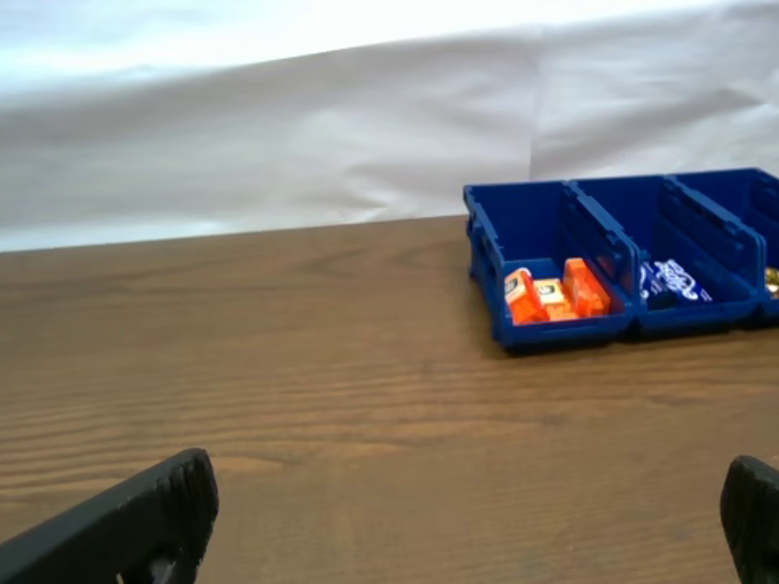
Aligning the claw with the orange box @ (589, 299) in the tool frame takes 8.2cm right and 11.2cm down.
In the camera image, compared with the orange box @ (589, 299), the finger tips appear lower.
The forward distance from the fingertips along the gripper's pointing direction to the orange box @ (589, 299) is 29.7cm.
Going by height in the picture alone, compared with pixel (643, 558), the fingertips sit higher.
